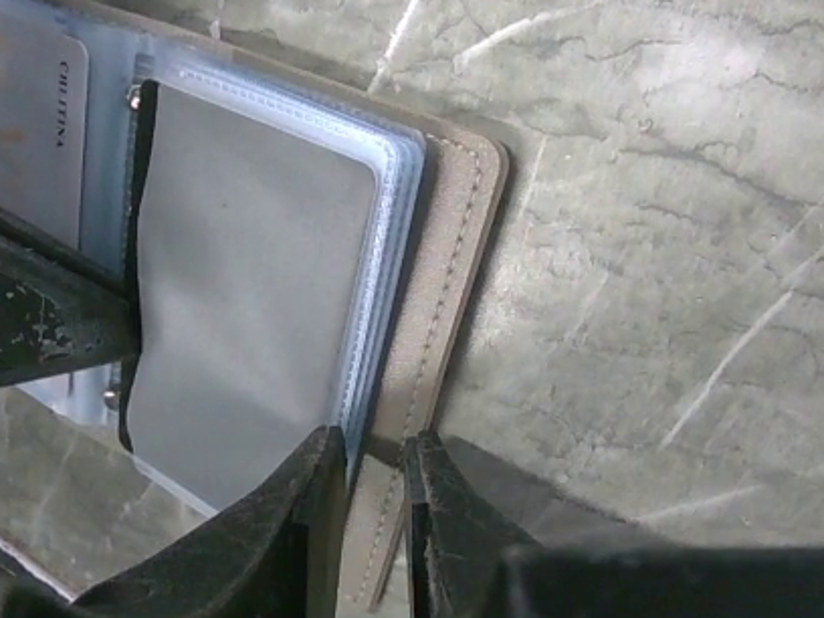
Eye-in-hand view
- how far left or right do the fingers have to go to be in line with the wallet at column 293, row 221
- left 0.017 m
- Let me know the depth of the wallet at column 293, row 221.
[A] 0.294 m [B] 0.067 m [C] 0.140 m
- [C] 0.140 m
